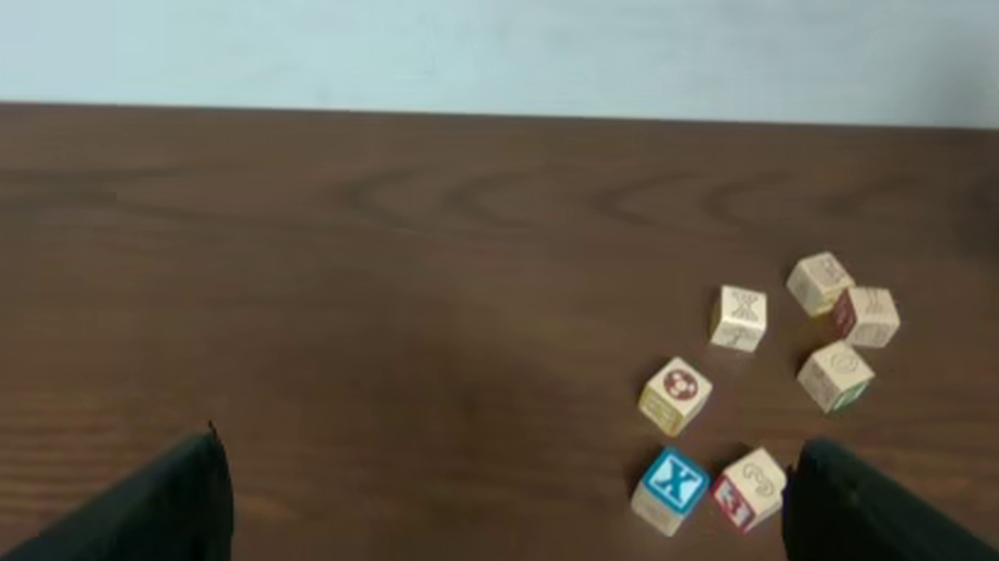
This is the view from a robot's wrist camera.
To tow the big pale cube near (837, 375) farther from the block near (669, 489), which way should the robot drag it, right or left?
Right.
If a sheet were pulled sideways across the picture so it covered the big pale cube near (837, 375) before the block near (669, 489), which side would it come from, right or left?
Right.
